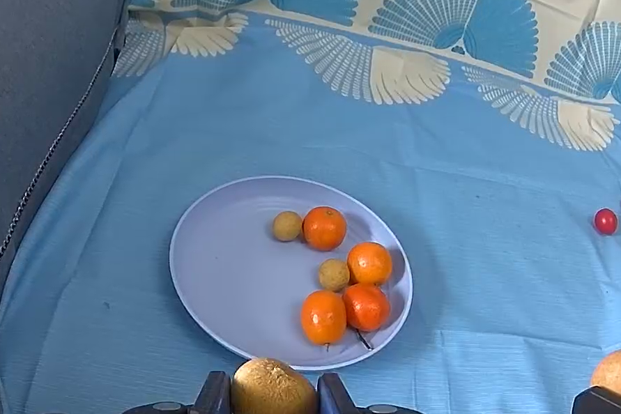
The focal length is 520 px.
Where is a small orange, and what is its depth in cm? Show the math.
Location: (325, 226)
Edges: (302, 228), (346, 228)
Apparent size = 346 − 302 = 44 px
Physical size ≈ 3.8 cm
Distance = focal length × physical size / apparent size = 520 × 3.8 / 44 = 44.9 cm
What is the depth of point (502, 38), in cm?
67.2
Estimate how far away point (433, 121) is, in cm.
59.5
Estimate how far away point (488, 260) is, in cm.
46.6
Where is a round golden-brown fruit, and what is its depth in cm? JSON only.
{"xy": [274, 401], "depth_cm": 12.9}
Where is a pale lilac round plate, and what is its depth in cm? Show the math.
Location: (222, 282)
Edges: (169, 244), (412, 300)
Apparent size = √((412 − 169)² + (300 − 244)²) = 249 px
Physical size ≈ 19.4 cm
Distance = focal length × physical size / apparent size = 520 × 19.4 / 249 = 40.5 cm
